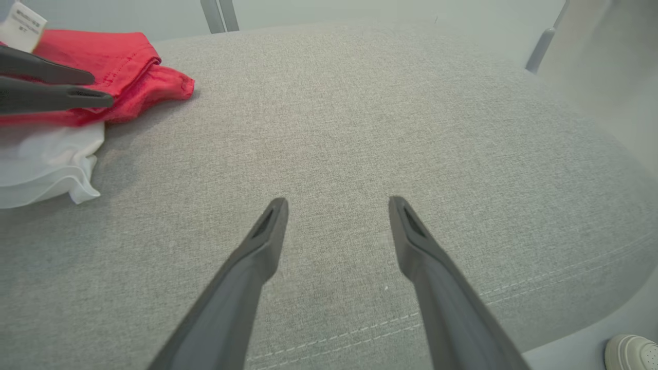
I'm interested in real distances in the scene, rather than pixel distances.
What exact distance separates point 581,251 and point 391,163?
15.3 cm

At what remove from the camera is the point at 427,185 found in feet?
0.654

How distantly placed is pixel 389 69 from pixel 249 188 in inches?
8.69

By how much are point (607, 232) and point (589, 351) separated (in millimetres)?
178

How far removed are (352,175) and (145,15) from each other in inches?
29.07

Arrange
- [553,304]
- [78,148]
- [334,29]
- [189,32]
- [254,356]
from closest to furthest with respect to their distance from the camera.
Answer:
[254,356], [553,304], [78,148], [334,29], [189,32]

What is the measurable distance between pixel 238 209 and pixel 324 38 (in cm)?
29.6

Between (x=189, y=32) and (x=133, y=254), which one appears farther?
(x=189, y=32)

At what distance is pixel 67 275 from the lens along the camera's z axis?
157 millimetres

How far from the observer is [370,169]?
20.6 cm

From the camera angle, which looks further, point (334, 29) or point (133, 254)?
point (334, 29)

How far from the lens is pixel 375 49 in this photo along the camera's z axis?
337 millimetres

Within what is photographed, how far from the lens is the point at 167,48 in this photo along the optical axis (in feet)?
1.166

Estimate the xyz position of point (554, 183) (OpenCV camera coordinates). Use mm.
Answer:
(188, 0, 206)

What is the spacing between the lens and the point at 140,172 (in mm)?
199

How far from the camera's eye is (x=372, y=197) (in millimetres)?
192

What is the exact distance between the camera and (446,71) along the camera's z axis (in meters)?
0.302

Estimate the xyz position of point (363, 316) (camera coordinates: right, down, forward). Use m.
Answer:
(0.022, 0.082, 0.156)

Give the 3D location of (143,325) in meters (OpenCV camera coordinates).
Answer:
(-0.111, 0.085, 0.148)

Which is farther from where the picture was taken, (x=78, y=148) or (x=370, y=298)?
(x=78, y=148)

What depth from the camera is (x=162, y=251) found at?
0.167m

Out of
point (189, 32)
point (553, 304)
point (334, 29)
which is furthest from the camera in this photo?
point (189, 32)

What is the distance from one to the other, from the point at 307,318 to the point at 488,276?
122 millimetres
